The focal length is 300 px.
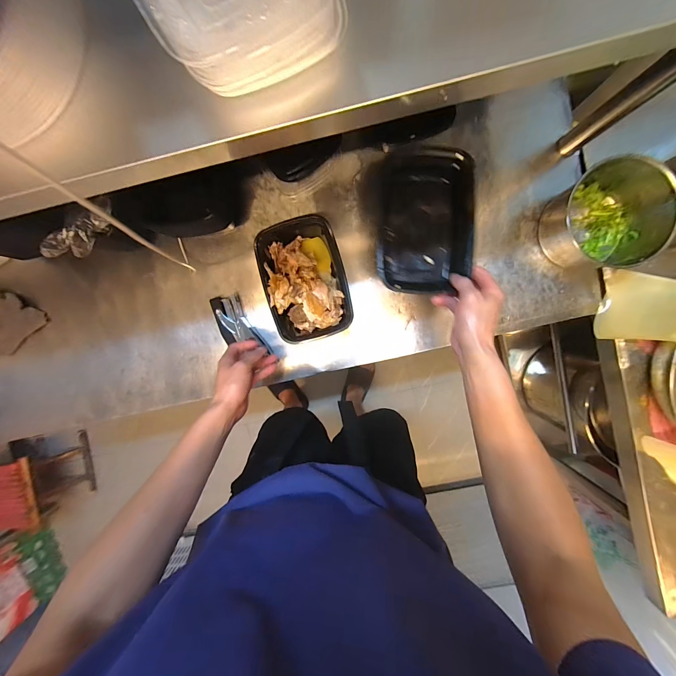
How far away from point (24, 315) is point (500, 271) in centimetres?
98.5

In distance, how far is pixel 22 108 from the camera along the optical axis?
0.28 meters

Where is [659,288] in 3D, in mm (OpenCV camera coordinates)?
(548, -84, 516)

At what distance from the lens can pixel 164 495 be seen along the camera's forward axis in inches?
13.84

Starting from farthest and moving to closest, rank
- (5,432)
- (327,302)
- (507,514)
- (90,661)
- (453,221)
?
(5,432)
(327,302)
(453,221)
(507,514)
(90,661)

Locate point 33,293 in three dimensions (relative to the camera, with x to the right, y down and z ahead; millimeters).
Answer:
(-636, -94, 633)

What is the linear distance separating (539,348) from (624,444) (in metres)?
0.58

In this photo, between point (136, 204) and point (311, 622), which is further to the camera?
point (136, 204)

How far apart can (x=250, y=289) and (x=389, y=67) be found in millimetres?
416

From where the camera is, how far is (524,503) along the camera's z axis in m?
0.33

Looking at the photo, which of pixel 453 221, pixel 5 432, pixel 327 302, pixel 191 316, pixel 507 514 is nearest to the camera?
pixel 507 514

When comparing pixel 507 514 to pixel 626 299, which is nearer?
pixel 507 514

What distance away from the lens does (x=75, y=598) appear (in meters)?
0.27

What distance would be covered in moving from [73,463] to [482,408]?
80.55 inches

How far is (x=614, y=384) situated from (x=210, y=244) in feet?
2.85

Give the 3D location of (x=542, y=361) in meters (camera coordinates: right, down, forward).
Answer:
(0.813, 0.092, 1.207)

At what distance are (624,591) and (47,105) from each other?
4.268ft

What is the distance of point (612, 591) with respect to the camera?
71.5 cm

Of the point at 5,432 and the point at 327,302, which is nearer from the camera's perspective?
the point at 327,302

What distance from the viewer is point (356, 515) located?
1.142 ft

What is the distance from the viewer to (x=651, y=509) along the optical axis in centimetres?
62.2

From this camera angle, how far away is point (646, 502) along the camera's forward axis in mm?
624

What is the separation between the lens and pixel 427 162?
1.487 feet
